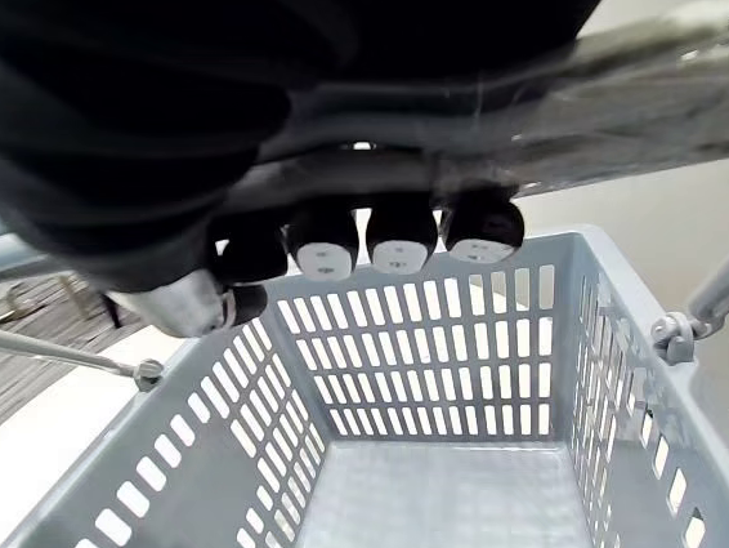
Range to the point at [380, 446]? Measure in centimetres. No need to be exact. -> about 35 centimetres
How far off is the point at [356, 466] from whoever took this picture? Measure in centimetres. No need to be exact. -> about 34 centimetres
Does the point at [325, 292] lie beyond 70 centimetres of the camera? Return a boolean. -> false
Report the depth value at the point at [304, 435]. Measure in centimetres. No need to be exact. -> about 33 centimetres
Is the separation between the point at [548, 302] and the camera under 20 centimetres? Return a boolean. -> false
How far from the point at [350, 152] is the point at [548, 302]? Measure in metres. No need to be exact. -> about 0.23 metres
